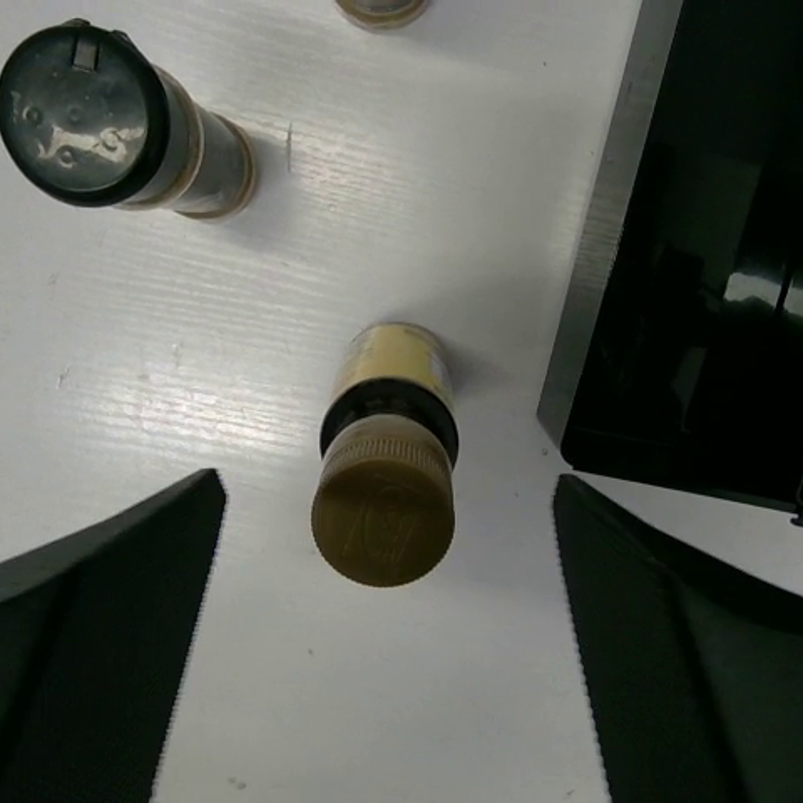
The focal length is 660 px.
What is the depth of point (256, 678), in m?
0.30
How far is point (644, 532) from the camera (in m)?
0.11
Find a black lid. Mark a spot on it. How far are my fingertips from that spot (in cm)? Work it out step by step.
Where the fingertips would meet: at (384, 483), depth ≈ 14.9 cm
Black lid: at (84, 121), depth ≈ 15.1 cm
Ahead = object depth − fingertip depth = 15.1 − 14.9 = 0.2 cm
Right of the fingertips ≈ -7.0 cm
Down from the fingertips ≈ -8.4 cm
Total distance = √(ahead² + right² + down²) = √(0.2² + (-7.0)² + (-8.4)²) = 10.9 cm
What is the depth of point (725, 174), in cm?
20.3
